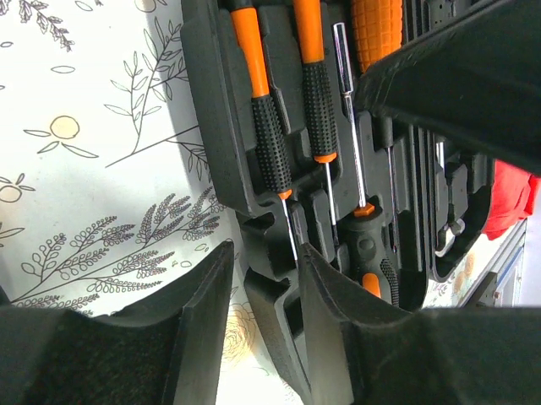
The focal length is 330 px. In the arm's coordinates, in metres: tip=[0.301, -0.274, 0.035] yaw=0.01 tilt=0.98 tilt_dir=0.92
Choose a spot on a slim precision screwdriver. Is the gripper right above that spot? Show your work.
Slim precision screwdriver: at (271, 153)
Spot straight below the gripper: (264, 247)
Gap right in the image ≈ 0.000 m
Gap up in the image ≈ 0.042 m
Image right, in the arm's axes = (cos(yaw), sin(yaw)) = (cos(0.01), sin(0.01)) = (1.000, 0.010)
Image up, in the arm's axes = (-sin(yaw), cos(yaw)) = (-0.010, 1.000)
Move = gap right × image right + gap up × image up = 0.000 × (1.000, 0.010) + 0.042 × (-0.010, 1.000) = (0.000, 0.042) m
Target = tip + move = (0.301, -0.274) + (0.000, 0.042) = (0.301, -0.232) m
Distance to move = √(0.000² + 0.042²) = 0.042 m
Lined up (within 0.02 m)? 0.042 ≥ 0.02, so no
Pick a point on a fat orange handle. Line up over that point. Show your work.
Fat orange handle: at (376, 17)
Spot straight below the gripper: (264, 247)
Gap right in the image ≈ 0.068 m
Gap up in the image ≈ 0.113 m
Image right, in the arm's axes = (cos(yaw), sin(yaw)) = (cos(0.01), sin(0.01)) = (1.000, 0.010)
Image up, in the arm's axes = (-sin(yaw), cos(yaw)) = (-0.010, 1.000)
Move = gap right × image right + gap up × image up = 0.068 × (1.000, 0.010) + 0.113 × (-0.010, 1.000) = (0.067, 0.114) m
Target = tip + move = (0.301, -0.274) + (0.067, 0.114) = (0.368, -0.160) m
Distance to move = √(0.067² + 0.114²) = 0.132 m
Lined up before the move (within 0.02 m)? 0.132 ≥ 0.02, so no
